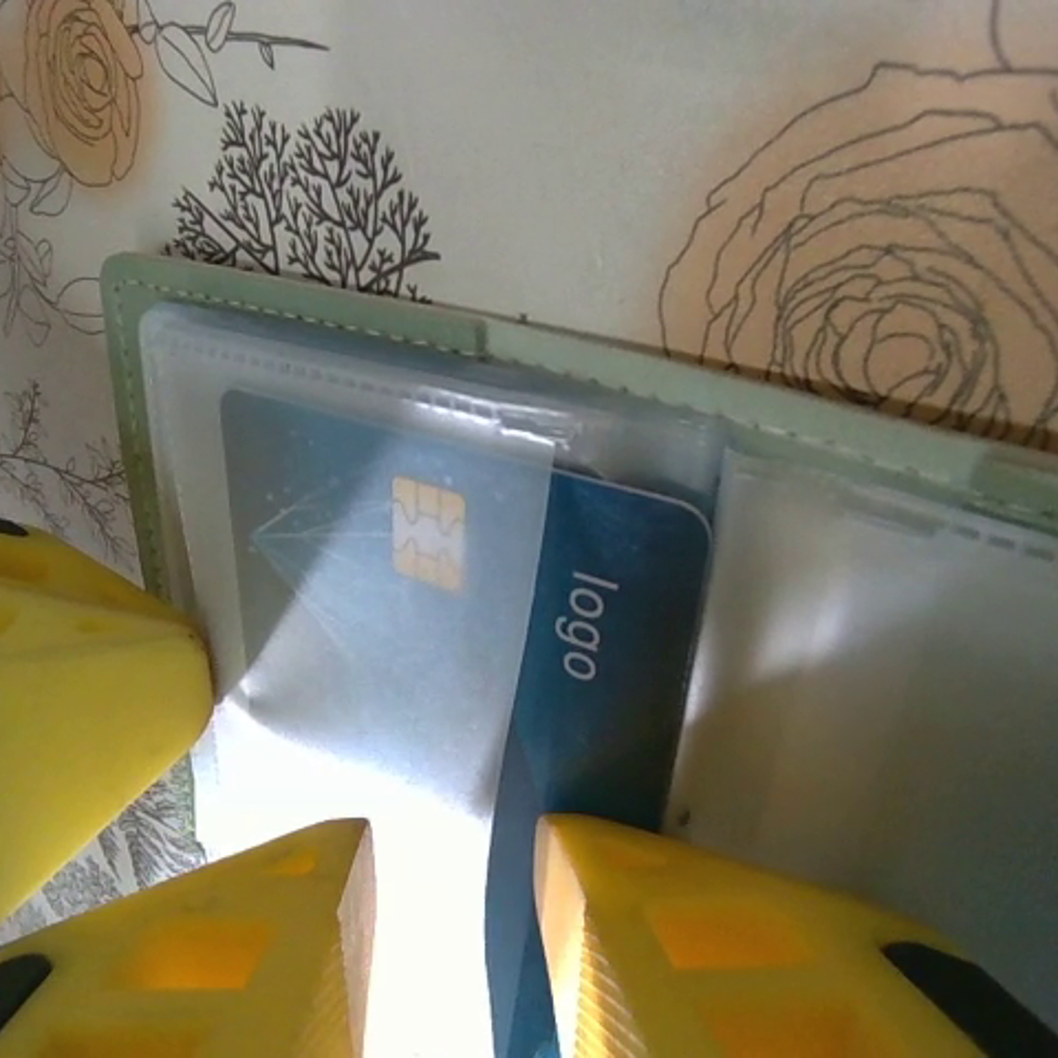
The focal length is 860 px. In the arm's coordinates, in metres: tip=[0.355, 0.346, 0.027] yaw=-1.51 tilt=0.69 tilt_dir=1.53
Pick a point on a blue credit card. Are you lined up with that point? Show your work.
Blue credit card: pixel (620, 578)
Where the gripper would land if it went straight down: (517, 807)
Offset right in the picture ≈ 0.012 m
Offset up in the picture ≈ 0.033 m
Picture right, in the arm's axes = (cos(yaw), sin(yaw)) = (cos(-1.51), sin(-1.51)) = (0.061, -0.998)
Picture up, in the arm's axes = (-sin(yaw), cos(yaw)) = (0.998, 0.061)
Move = offset right * picture right + offset up * picture up = 0.012 * (0.061, -0.998) + 0.033 * (0.998, 0.061) = (0.034, -0.010) m
Target = tip + move = (0.355, 0.346) + (0.034, -0.010) = (0.389, 0.336) m
Distance to move = sqrt(0.034^2 + (-0.010)^2) = 0.035 m
Lined up (within 0.02 m)? 0.035 >= 0.02, so no
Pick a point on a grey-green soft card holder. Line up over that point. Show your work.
Grey-green soft card holder: pixel (920, 721)
Where the gripper would land if it went straight down: (517, 807)
Offset right in the picture ≈ 0.038 m
Offset up in the picture ≈ 0.028 m
Picture right, in the arm's axes = (cos(yaw), sin(yaw)) = (cos(-1.51), sin(-1.51)) = (0.061, -0.998)
Picture up, in the arm's axes = (-sin(yaw), cos(yaw)) = (0.998, 0.061)
Move = offset right * picture right + offset up * picture up = 0.038 * (0.061, -0.998) + 0.028 * (0.998, 0.061) = (0.030, -0.036) m
Target = tip + move = (0.355, 0.346) + (0.030, -0.036) = (0.385, 0.310) m
Distance to move = sqrt(0.030^2 + (-0.036)^2) = 0.047 m
Lined up already (within 0.02 m)? 0.047 >= 0.02, so no
